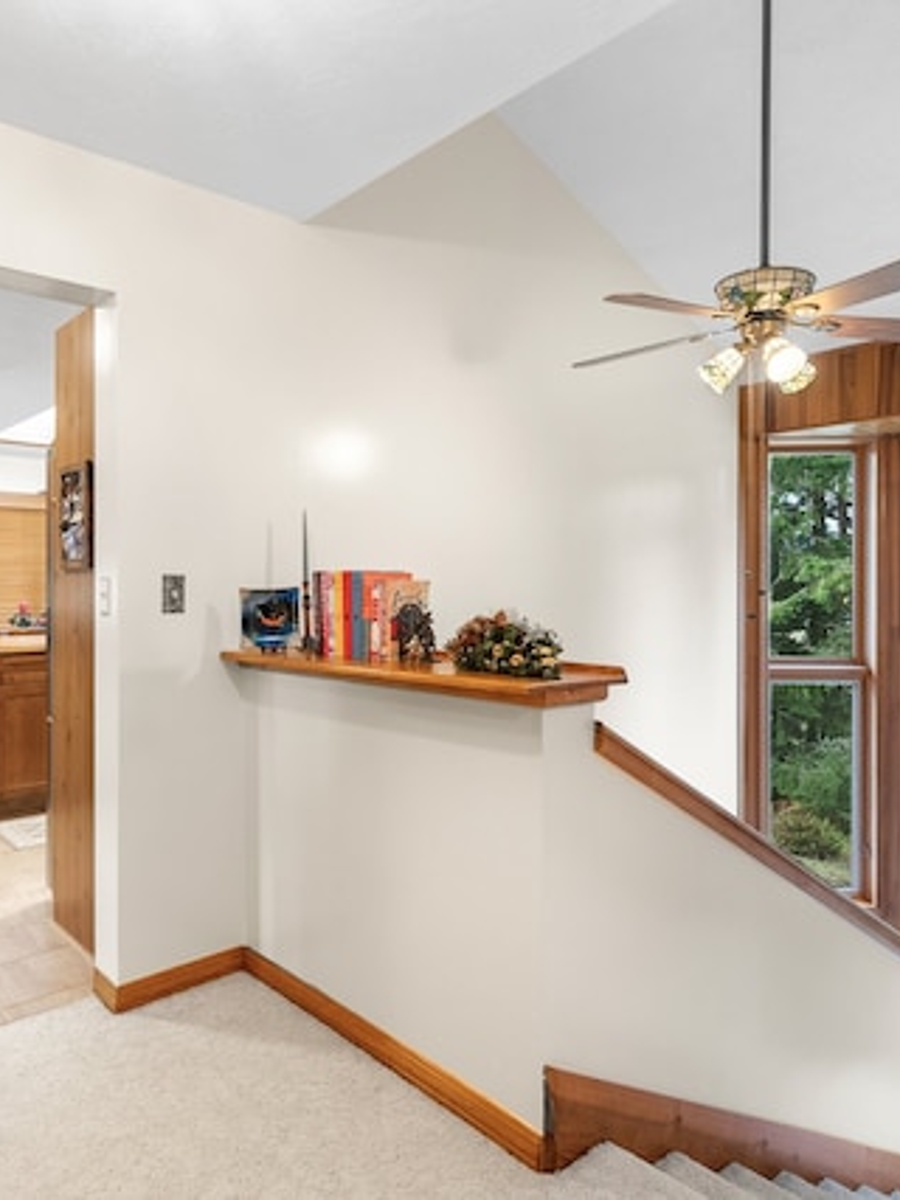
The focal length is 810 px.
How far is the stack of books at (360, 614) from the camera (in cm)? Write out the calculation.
Edges: (307, 607), (428, 607)
True span ≈ 37.4 cm
Span in pixels = 428 - 307 = 121 px
Depth = focal length · true span / span in pixels = 810 · 37.4 / 121 = 250.4 cm
